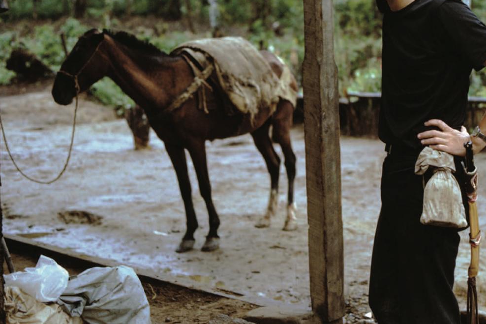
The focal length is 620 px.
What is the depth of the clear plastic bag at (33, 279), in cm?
303.7
